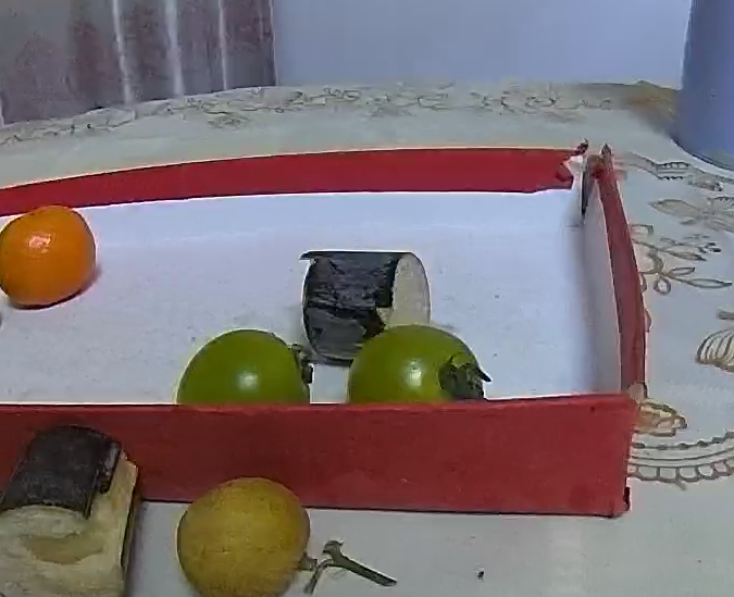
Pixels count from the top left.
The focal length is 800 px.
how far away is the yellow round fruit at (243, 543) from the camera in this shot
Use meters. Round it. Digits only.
0.16

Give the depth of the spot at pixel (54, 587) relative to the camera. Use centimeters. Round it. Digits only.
17

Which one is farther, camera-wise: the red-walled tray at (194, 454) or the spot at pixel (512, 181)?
spot at pixel (512, 181)

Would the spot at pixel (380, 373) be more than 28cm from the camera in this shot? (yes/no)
No.

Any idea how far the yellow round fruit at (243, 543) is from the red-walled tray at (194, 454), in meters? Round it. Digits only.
0.03

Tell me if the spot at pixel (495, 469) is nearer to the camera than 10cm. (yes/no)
No.

